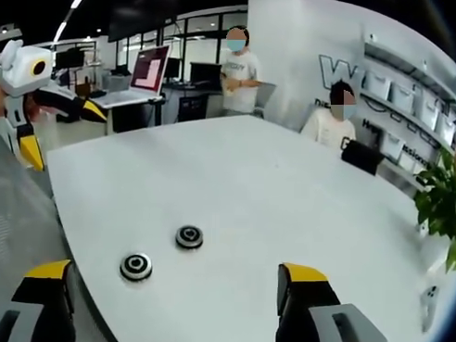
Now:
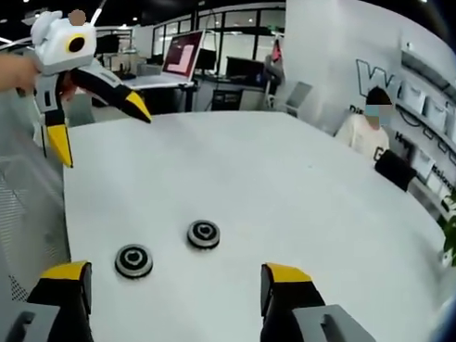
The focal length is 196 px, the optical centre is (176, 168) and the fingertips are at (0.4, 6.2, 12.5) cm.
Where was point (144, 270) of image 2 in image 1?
[145, 273]
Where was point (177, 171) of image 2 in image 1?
[156, 184]
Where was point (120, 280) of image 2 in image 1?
[126, 283]
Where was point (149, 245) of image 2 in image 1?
[144, 251]
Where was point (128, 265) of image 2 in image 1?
[132, 270]
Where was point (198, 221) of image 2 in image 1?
[184, 227]
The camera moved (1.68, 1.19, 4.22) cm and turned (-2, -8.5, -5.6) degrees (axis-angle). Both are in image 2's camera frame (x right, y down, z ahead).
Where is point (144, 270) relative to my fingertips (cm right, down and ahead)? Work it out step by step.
In image 1: (145, 273)
Lens distortion: large, but it has little effect on this depth
With the camera's turn undone = (145, 273) rotated by (2, 8.5, 5.6) degrees = (165, 261)
Disparity in x = 165 - 144 = 21 px
Pixels from centre = 165 - 176 = -11 px
Depth = (focal length · move right - pixels from centre · move ahead) / disparity = (196 · 1.68 - (-11) · 4.22) / 21 = (329.28 - (-46.42)) / 21 = 375.7 / 21 = 17.9 cm
Right of the camera ≈ -3.3 cm
Down from the camera ≈ 10.5 cm
Offset = (right, down, depth) - fingertips = (-3.3, 10.5, 17.9) - (0.4, 6.2, 12.5) = (-3.7, 4.3, 5.4) cm
Between the fingers? no
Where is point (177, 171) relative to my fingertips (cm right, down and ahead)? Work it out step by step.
In image 1: (156, 184)
Lens distortion: small
With the camera's turn undone = (156, 184) rotated by (2, 8.5, 5.6) degrees = (184, 176)
Disparity in x = 184 - 177 = 7 px, too small to triangulate
Estimated depth ≈ 38.9 cm
Right of the camera = (x - centre x) · depth / focal length = (177 - 176) · 38.9 / 196 = 0.2 cm
Down from the camera = (y - centre y) · depth / focal length = (171 - 168) · 38.9 / 196 = 0.6 cm
Offset = (right, down, depth) - fingertips = (0.2, 0.6, 38.9) - (0.4, 6.2, 12.5) = (-0.2, -5.6, 26.4) cm
Between the fingers? no
